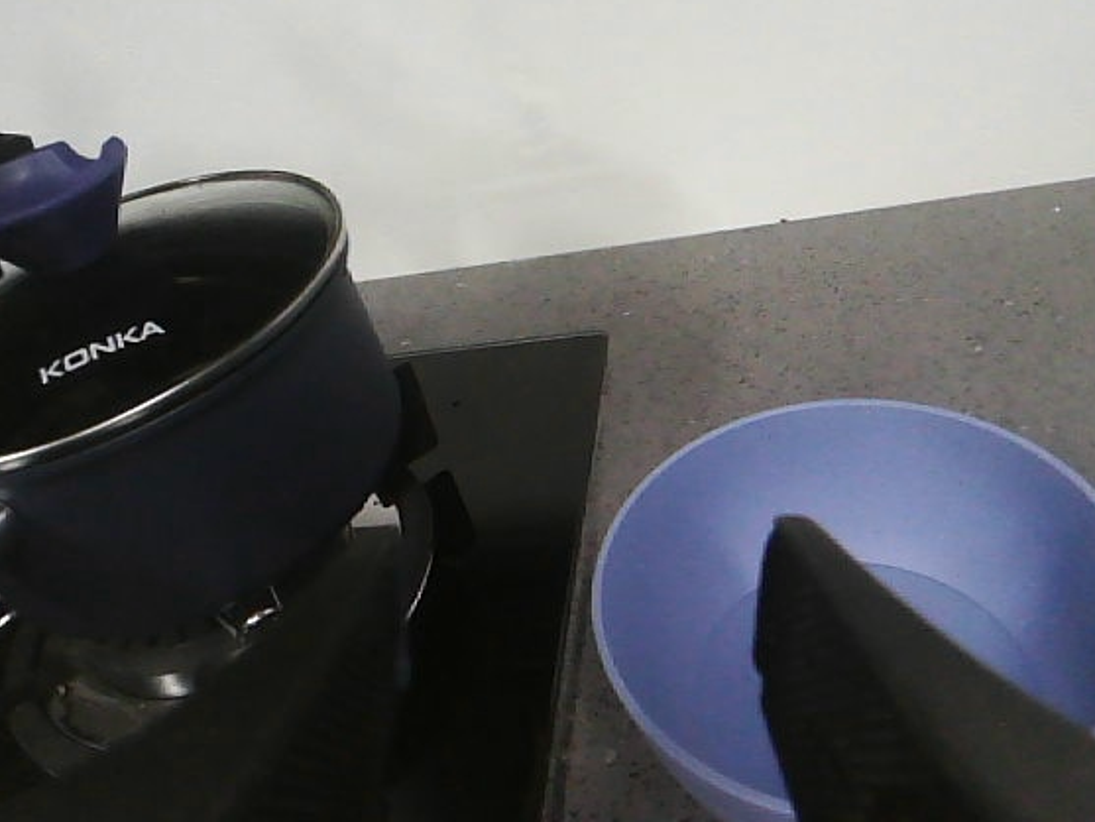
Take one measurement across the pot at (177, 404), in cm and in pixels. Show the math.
Physical span ≈ 13.0 cm
Opposite edges: (106, 252), (220, 606)
Apparent span = √((220 - 106)² + (606 - 252)²) = 372 px
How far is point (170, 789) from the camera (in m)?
0.064
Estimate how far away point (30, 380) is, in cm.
30.0
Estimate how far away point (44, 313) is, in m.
0.320
